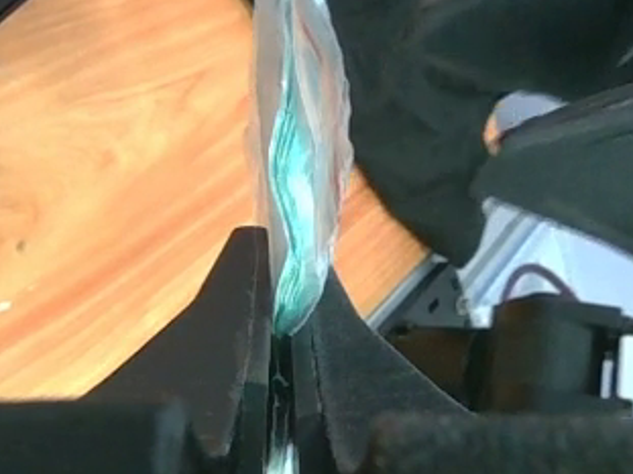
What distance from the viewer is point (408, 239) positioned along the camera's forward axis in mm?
611

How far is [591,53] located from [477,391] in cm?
34.2

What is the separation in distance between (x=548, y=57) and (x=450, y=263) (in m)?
0.44

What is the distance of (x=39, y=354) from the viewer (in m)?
0.37

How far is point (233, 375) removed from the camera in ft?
0.29

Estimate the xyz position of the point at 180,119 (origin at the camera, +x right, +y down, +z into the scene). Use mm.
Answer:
(-70, -60, 442)

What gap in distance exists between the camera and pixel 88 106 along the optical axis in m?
0.40

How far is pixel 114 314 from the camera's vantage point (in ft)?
1.32

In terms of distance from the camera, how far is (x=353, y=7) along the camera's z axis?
0.53 meters

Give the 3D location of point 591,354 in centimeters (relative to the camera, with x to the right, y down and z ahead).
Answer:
(14.6, 6.2, 48.3)

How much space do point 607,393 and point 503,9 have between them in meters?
0.33

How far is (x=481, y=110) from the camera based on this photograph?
0.67 metres

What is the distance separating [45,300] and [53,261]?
0.055ft

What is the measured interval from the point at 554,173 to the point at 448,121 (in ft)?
1.56

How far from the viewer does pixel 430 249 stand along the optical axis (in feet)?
2.08

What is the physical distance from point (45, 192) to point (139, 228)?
0.184 ft

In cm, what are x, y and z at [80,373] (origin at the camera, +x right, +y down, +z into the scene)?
(-10.3, 5.9, 38.7)

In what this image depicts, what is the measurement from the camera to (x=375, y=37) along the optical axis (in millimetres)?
545
